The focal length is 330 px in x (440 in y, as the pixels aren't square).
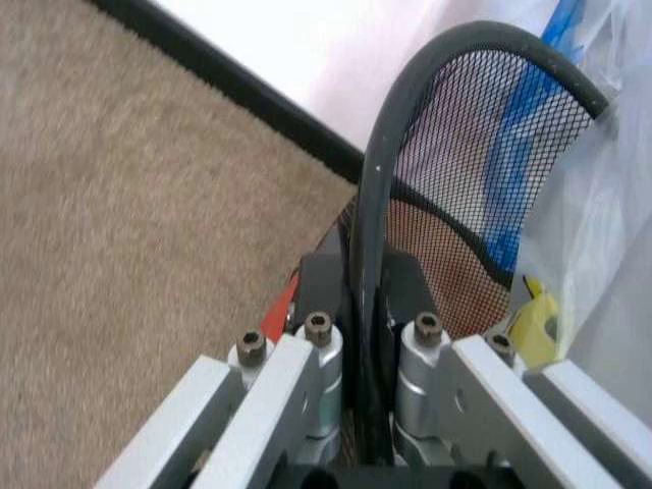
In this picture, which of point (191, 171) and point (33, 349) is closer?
point (33, 349)

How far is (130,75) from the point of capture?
1.321ft

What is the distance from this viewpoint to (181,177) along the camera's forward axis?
15.71 inches

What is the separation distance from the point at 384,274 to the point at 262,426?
0.058m

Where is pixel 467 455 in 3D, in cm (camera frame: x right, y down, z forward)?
(3.2, 3.6, 7.5)

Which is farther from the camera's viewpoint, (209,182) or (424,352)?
(209,182)

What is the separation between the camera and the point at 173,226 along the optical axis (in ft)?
1.251

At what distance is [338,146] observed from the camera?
457 mm

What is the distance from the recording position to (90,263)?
33.7 cm

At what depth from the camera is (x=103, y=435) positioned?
0.304m

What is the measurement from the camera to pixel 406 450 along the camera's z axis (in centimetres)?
9.4

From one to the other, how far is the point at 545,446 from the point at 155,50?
1.632ft

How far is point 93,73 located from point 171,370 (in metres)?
0.277

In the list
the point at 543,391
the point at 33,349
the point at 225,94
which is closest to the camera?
the point at 543,391

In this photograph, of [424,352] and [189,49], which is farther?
[189,49]

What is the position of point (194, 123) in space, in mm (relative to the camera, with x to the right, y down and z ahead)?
(-168, -118, 422)

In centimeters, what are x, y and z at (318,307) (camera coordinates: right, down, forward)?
(-0.2, 1.4, 9.8)

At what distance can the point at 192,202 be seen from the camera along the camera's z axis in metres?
0.396

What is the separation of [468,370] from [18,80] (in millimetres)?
481

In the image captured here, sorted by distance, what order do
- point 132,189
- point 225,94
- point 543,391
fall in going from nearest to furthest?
point 543,391 → point 132,189 → point 225,94

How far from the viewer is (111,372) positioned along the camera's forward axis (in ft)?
1.054

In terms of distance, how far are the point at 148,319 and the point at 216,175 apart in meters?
0.152

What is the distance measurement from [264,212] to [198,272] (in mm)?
102
